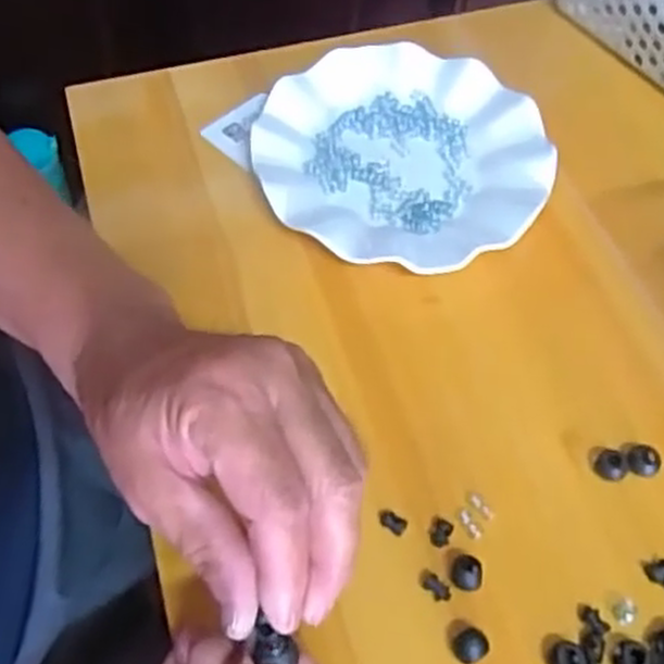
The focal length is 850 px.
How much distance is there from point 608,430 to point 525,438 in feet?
0.14

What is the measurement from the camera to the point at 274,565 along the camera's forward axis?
11.08 inches

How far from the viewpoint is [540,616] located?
1.320 ft

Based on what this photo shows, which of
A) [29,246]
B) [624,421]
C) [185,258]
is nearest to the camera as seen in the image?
[29,246]

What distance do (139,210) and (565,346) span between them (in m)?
0.27

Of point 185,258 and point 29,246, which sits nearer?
point 29,246

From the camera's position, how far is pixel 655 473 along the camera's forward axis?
1.444ft

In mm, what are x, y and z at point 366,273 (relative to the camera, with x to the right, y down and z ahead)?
(20, -35, 498)

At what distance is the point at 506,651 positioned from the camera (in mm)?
396

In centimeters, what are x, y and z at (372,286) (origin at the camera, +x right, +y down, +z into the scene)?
(2.2, -2.8, 49.6)

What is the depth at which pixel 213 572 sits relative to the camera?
294 millimetres

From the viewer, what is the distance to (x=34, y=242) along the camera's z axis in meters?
0.36

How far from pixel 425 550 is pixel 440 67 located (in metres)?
0.32

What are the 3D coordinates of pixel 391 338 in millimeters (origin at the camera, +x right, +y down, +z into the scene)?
(32, 2, 482)

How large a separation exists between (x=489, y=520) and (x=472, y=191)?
208mm

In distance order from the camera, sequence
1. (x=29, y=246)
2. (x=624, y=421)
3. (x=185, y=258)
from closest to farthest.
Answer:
(x=29, y=246) → (x=624, y=421) → (x=185, y=258)

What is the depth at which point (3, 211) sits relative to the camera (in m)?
0.37

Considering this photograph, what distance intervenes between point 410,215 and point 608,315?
12.6 centimetres

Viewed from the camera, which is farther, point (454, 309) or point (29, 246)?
point (454, 309)

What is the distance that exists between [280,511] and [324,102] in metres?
0.36

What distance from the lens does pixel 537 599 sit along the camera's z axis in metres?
0.41

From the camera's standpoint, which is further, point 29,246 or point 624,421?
point 624,421

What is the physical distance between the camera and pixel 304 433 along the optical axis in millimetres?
295
